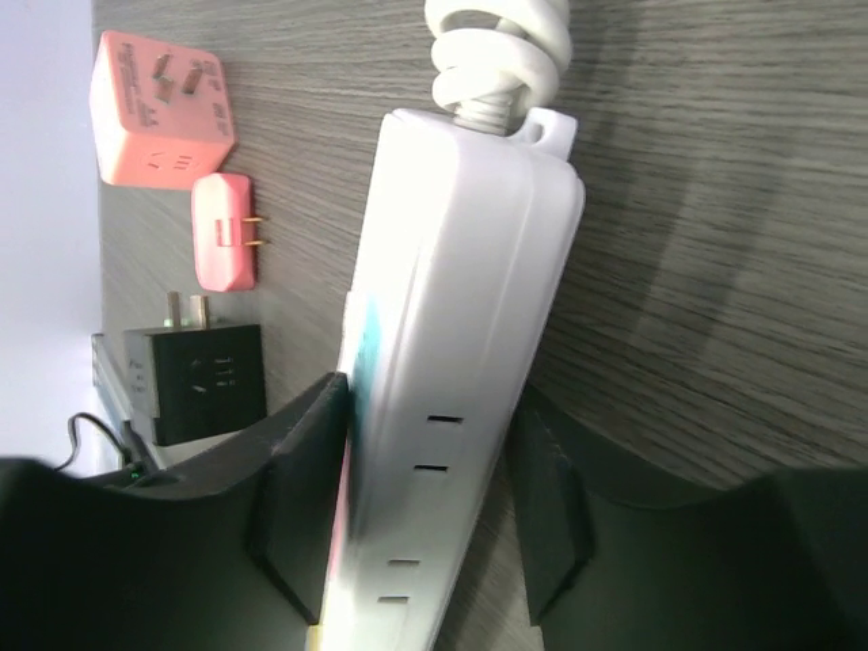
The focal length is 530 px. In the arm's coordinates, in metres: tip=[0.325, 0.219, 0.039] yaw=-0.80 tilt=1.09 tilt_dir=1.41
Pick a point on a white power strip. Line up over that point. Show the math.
White power strip: at (471, 216)
Where the gripper would land: (491, 378)
Error right in the image ≈ 0.045 m (measured in the arm's xy plane; from this camera angle, the point appears left of the landing spot)
Error up in the image ≈ 0.042 m
Image right, in the arm's axes = (cos(yaw), sin(yaw)) = (cos(-0.80), sin(-0.80)) = (0.697, -0.717)
Image up, in the arm's axes = (-sin(yaw), cos(yaw)) = (0.717, 0.697)
Move = error right * image right + error up * image up = 0.045 * (0.697, -0.717) + 0.042 * (0.717, 0.697) = (0.061, -0.003) m
Target = tip + move = (0.325, 0.219) + (0.061, -0.003) = (0.386, 0.216) m
Distance to move = sqrt(0.061^2 + (-0.003)^2) = 0.061 m
Already lined up (within 0.02 m)? 0.061 >= 0.02, so no
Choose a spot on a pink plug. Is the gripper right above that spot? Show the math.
Pink plug: at (224, 224)
Where the gripper would land: (491, 378)
Error right in the image ≈ -0.180 m
Error up in the image ≈ 0.060 m
Image right, in the arm's axes = (cos(yaw), sin(yaw)) = (cos(-0.80), sin(-0.80)) = (0.697, -0.717)
Image up, in the arm's axes = (-sin(yaw), cos(yaw)) = (0.717, 0.697)
Move = error right * image right + error up * image up = -0.180 * (0.697, -0.717) + 0.060 * (0.717, 0.697) = (-0.082, 0.171) m
Target = tip + move = (0.325, 0.219) + (-0.082, 0.171) = (0.243, 0.390) m
Distance to move = sqrt((-0.082)^2 + 0.171^2) = 0.190 m
Lined up (within 0.02 m)? 0.190 >= 0.02, so no
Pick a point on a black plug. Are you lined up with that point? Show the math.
Black plug: at (194, 379)
Where the gripper would land: (491, 378)
Error right in the image ≈ -0.175 m
Error up in the image ≈ -0.021 m
Image right, in the arm's axes = (cos(yaw), sin(yaw)) = (cos(-0.80), sin(-0.80)) = (0.697, -0.717)
Image up, in the arm's axes = (-sin(yaw), cos(yaw)) = (0.717, 0.697)
Move = error right * image right + error up * image up = -0.175 * (0.697, -0.717) + (-0.021) * (0.717, 0.697) = (-0.137, 0.111) m
Target = tip + move = (0.325, 0.219) + (-0.137, 0.111) = (0.188, 0.330) m
Distance to move = sqrt((-0.137)^2 + 0.111^2) = 0.176 m
Lined up (within 0.02 m)? 0.176 >= 0.02, so no
